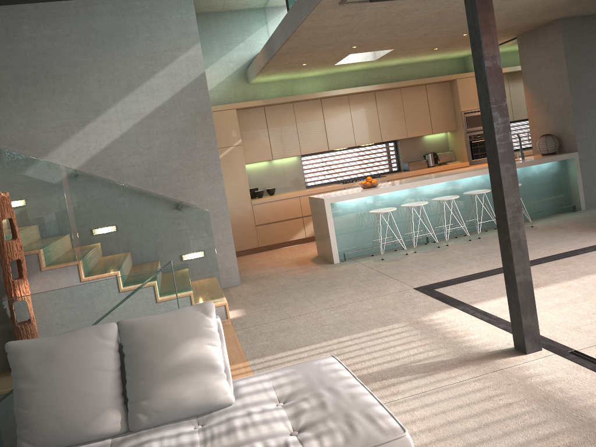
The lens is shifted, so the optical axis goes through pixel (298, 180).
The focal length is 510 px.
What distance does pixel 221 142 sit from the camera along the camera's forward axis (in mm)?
8616

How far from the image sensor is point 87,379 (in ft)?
7.57

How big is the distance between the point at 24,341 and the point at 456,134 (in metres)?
8.91

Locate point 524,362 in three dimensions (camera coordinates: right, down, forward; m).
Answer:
(1.42, 1.15, 3.24)

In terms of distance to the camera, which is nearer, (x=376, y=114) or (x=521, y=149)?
(x=521, y=149)

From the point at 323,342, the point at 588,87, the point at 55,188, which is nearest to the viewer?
the point at 323,342

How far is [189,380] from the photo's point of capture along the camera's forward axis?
237cm

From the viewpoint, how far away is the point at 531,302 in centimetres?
335

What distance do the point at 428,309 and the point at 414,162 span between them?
222 inches

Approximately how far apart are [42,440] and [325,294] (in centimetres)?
360

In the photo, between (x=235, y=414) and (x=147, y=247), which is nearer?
(x=235, y=414)

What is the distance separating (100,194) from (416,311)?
3158 millimetres

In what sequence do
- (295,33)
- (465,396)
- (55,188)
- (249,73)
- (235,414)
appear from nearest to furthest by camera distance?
(235,414) < (465,396) < (55,188) < (295,33) < (249,73)

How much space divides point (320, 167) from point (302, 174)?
451mm

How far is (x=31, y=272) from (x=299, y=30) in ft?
12.4

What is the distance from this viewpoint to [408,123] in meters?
9.67

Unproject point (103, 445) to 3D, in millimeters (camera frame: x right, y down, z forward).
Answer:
(-864, 1178, 2284)

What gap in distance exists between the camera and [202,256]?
523 centimetres

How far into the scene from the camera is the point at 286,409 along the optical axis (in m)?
2.32

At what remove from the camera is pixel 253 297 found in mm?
5886

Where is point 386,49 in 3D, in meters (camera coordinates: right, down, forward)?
(1.38, -2.05, 8.04)

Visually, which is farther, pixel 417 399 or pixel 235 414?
pixel 417 399

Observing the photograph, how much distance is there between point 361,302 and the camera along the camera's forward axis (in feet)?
16.6
